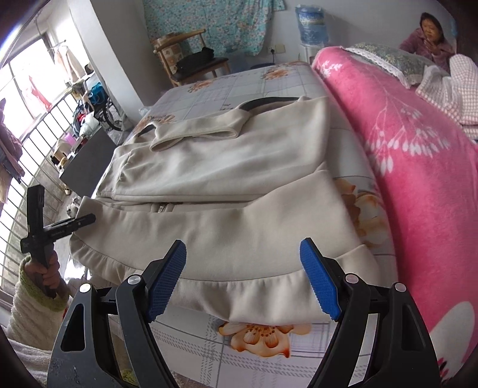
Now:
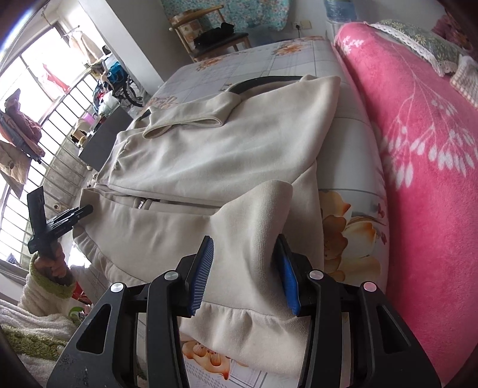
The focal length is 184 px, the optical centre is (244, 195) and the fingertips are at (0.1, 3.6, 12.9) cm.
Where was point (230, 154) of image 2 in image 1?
[255, 157]
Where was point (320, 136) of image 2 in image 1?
[324, 142]
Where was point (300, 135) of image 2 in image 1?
[308, 141]
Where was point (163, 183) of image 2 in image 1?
[190, 185]
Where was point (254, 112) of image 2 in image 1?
[265, 125]
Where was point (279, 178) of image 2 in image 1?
[303, 171]
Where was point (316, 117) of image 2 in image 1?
[317, 128]
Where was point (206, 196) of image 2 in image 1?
[242, 191]
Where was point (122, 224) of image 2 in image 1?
[140, 229]
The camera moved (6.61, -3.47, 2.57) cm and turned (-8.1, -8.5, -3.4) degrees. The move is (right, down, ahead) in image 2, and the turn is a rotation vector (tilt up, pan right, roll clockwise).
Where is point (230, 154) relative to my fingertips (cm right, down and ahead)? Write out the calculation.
In image 1: (255, 157)
Lens distortion: small
Corrected for the turn = (255, 157) rotated by (8.1, 8.5, 3.4) degrees = (287, 129)
Shift in x = 287 - 230 = 57 px
Pixels from centre = 287 - 244 = 43 px
Depth = (focal length * move right - pixels from centre * move ahead) / shift = (184 * 6.61 - 43 * 2.57) / 57 = (1216.24 - 110.51) / 57 = 1105.73 / 57 = 19.4 cm
Right of the camera: about -1.5 cm
Down from the camera: about -4.5 cm
From the fingertips = (right, down, depth) - fingertips = (-1.5, -4.5, 19.4) - (0.1, 3.6, 12.9) = (-1.6, -8.1, 6.5) cm
Is that point where the fingertips would close? no
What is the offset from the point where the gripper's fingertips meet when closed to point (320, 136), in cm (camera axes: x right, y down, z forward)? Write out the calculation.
In image 1: (324, 142)
Lens distortion: too large to triangulate
Estimated depth: about 16.1 cm
Right of the camera: about 7.4 cm
Down from the camera: about -5.7 cm
From the fingertips = (right, down, depth) - fingertips = (7.4, -5.7, 16.1) - (0.1, 3.6, 12.9) = (7.3, -9.3, 3.2) cm
Is that point where the fingertips would close? no
